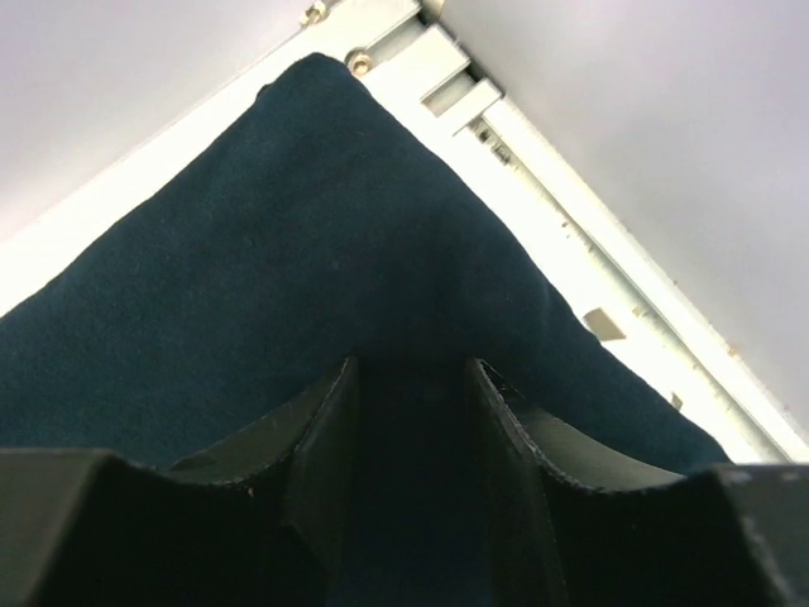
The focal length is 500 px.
To center the gripper on the navy cloth near (316, 239), go left or right? left
